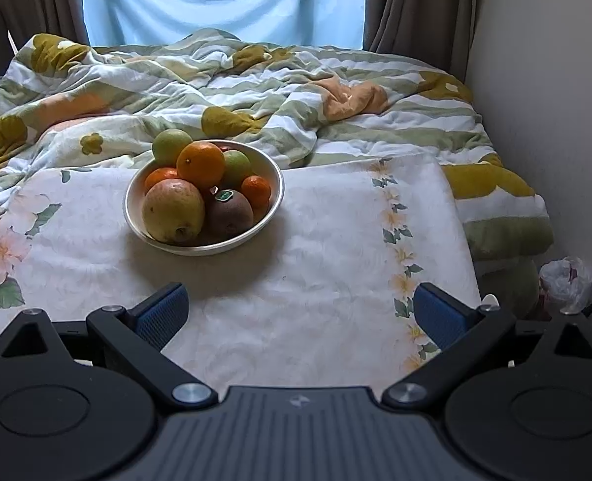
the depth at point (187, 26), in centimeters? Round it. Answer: 135 cm
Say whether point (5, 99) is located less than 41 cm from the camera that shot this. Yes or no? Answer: no
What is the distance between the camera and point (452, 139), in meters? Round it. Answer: 0.83 m
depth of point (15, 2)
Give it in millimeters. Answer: 990 mm
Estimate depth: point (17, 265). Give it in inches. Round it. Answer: 14 in
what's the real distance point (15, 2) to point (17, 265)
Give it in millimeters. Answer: 1508 mm
